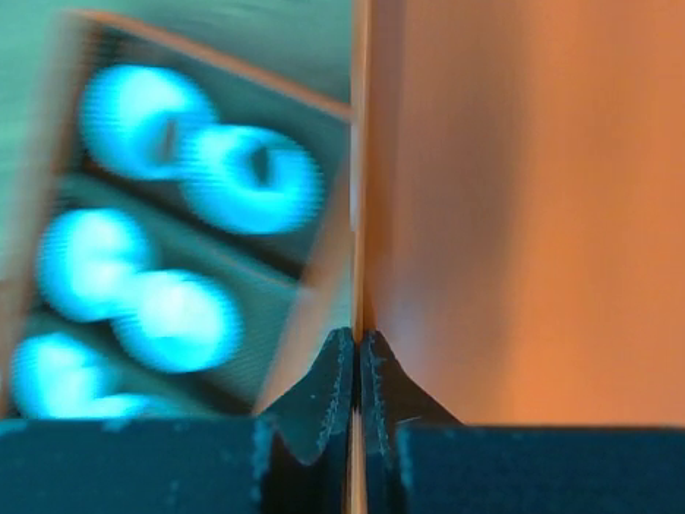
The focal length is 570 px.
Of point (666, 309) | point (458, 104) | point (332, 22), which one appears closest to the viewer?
point (458, 104)

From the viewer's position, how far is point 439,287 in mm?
171

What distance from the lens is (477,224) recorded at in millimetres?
167

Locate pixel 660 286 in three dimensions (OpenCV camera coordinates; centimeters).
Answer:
(10.4, 1.0, 18.2)

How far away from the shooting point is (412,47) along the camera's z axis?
16.5cm

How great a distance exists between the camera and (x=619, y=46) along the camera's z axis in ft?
0.524

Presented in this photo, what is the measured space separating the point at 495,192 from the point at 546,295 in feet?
0.119

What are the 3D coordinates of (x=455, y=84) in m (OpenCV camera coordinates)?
(0.033, -0.050, 0.164)

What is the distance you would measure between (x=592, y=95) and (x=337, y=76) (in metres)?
0.174

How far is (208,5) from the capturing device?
322mm

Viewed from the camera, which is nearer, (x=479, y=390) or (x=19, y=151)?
(x=479, y=390)

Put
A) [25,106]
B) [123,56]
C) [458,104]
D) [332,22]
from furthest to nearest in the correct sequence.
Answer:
[25,106], [123,56], [332,22], [458,104]

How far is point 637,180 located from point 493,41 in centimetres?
6.0

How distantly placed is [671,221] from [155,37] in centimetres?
29.0

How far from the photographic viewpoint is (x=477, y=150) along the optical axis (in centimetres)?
16.5

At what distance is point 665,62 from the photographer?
6.29 inches

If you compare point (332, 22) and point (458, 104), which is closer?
point (458, 104)

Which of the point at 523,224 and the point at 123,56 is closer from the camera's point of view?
the point at 523,224

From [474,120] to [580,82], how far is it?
0.105 ft

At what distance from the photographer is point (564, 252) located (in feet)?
0.563

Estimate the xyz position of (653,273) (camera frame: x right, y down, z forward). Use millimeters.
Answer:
(100, 5, 180)

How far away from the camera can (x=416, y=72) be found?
0.542 feet
